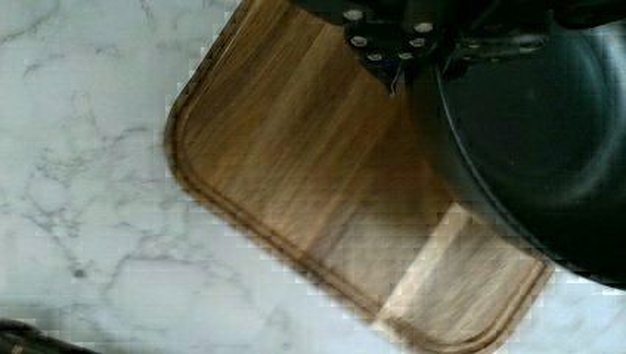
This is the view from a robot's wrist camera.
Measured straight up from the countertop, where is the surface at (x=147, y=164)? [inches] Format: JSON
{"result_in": 0.0}
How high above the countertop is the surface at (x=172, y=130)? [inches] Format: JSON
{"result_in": 0.6}
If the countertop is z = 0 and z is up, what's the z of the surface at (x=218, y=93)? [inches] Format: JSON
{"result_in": 0.6}
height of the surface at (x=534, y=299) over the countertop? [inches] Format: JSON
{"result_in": 0.7}
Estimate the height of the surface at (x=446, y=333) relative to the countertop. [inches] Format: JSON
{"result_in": 0.6}
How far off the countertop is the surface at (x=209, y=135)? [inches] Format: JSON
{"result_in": 0.6}
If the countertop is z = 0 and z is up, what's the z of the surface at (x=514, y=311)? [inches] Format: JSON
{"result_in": 0.6}
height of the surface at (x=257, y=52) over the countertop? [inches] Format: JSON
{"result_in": 0.6}
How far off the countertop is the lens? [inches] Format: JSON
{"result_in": 14.4}
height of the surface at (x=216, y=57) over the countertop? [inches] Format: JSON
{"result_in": 0.6}
